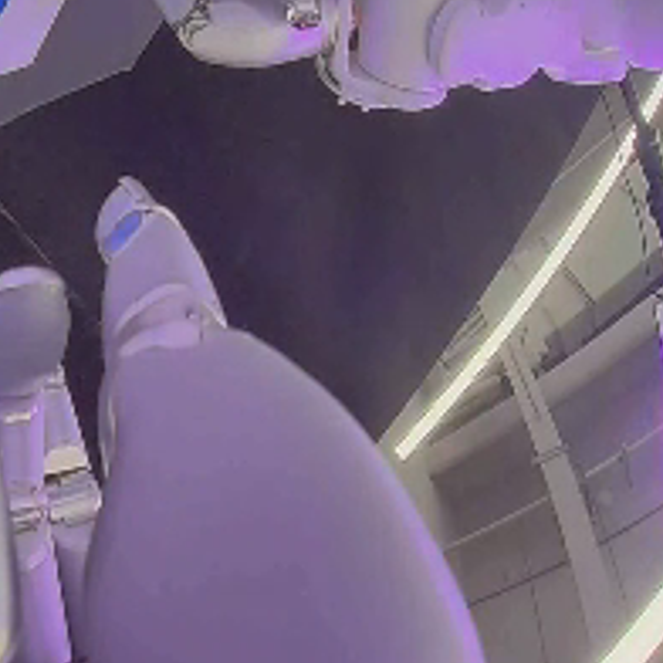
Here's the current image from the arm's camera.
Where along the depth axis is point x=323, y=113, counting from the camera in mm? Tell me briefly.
Around 1162 mm.
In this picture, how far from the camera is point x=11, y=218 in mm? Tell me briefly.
Its depth is about 673 mm.
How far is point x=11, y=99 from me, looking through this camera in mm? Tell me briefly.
That's 334 mm.
